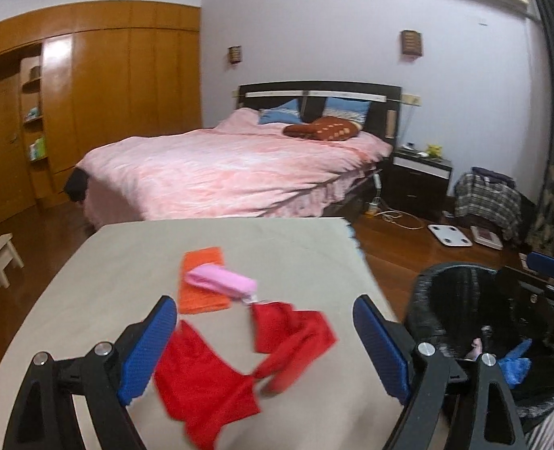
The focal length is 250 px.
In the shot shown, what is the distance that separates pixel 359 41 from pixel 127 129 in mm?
2869

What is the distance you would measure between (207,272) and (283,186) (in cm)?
63.5

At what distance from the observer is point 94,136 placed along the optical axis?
7.350 ft

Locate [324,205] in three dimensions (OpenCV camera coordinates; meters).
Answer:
(0.236, -0.096, 1.210)

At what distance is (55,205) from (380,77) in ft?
12.276

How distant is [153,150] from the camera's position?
4.208ft

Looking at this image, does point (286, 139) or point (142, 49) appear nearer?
point (286, 139)

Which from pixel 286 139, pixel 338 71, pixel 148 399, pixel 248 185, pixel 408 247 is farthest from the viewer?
pixel 338 71

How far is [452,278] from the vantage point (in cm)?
35.1

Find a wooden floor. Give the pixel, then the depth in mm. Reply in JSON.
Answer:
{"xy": [404, 247], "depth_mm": 1371}

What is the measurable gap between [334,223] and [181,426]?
46.9 centimetres

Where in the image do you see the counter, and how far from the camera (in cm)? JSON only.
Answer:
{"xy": [102, 292], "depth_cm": 30.9}

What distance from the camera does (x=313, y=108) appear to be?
7.441 feet

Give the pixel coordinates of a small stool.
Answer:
(1, 258)

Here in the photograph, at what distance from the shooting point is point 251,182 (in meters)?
0.824

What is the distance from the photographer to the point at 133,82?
2399mm

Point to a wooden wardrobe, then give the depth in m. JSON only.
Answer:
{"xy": [102, 90], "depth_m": 2.098}

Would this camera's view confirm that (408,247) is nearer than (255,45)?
Yes

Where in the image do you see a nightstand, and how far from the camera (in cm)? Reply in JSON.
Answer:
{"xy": [417, 180], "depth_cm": 167.3}

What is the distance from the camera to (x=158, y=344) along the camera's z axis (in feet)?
0.265

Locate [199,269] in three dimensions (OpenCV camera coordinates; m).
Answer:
(-0.100, 0.058, 0.307)

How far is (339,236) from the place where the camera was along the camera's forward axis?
1.587 feet
